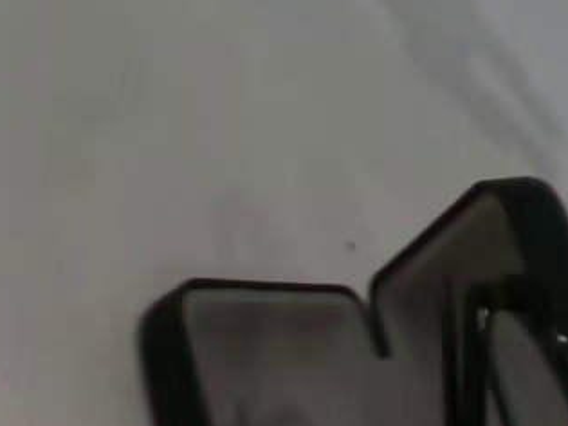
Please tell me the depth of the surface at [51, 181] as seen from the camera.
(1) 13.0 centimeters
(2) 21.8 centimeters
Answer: 2
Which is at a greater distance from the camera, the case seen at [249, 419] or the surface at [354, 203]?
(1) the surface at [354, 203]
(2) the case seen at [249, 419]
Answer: 1
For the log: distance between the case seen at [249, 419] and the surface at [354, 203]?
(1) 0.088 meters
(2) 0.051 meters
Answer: 1
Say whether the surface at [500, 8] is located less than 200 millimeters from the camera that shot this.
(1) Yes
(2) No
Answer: 2
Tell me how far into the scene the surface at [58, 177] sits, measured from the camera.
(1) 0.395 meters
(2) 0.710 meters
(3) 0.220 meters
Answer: 3
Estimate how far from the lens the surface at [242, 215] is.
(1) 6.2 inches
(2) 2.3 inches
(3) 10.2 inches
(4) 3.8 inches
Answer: 3
